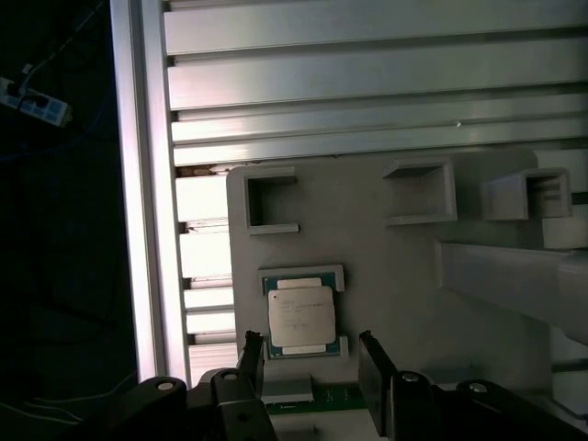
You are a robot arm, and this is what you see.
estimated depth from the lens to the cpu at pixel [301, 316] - 23.6 cm
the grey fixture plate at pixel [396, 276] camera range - 25.1 cm
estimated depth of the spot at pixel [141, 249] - 25.7 cm
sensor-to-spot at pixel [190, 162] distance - 25.9 cm
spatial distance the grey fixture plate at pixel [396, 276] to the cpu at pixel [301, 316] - 7.2 cm
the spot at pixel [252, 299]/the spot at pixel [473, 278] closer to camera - the spot at pixel [473, 278]
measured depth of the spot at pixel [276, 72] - 25.8 cm
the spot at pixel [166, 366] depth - 25.9 cm
